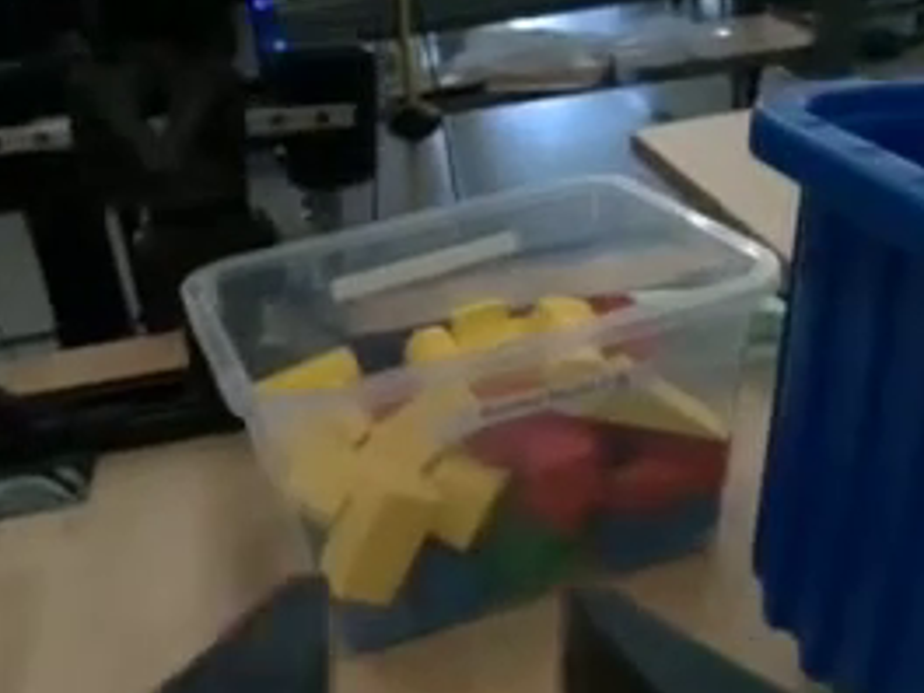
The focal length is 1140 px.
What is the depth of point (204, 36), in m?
0.503
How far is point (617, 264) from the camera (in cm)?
62.6
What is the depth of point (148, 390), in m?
0.823
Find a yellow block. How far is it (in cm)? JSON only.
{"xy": [379, 530], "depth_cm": 52.8}
